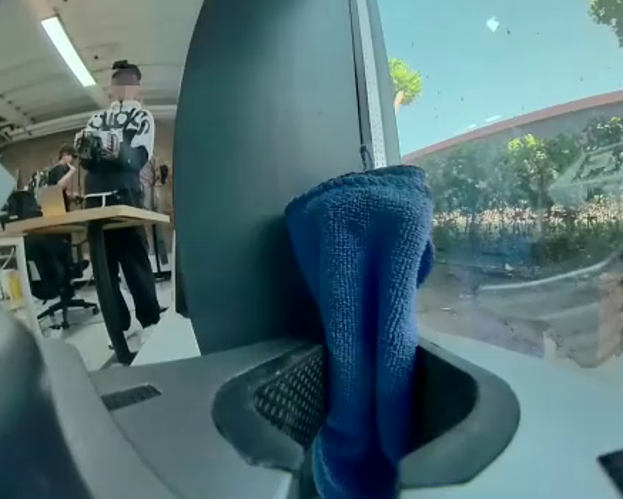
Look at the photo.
Q: What's the depth to the spot at (335, 318) in inches? Return JSON.
A: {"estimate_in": 3.2}
Q: Distance from camera to the blue cloth at (359, 291): does it exceed 1 in? Return JSON.
A: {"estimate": true}
Q: Looking at this photo, is the spot at (265, 230) farther from the camera than the spot at (431, 348)? Return JSON.
A: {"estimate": true}
Q: Give me the range from the camera to the spot at (297, 160). [inches] Return JSON.
A: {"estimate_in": 4.6}
Q: What's the distance from my viewpoint to the spot at (398, 265) in inches? Return JSON.
A: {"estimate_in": 2.8}
Q: the spot at (324, 227) further than 2 in from cam
Return JSON.
A: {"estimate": true}
Q: depth of the spot at (485, 388)
[inches] Return JSON.
A: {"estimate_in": 1.6}
Q: How far off is the spot at (324, 227) from the blue cloth at (359, 291) in inches? Return JSON.
A: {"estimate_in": 1.1}
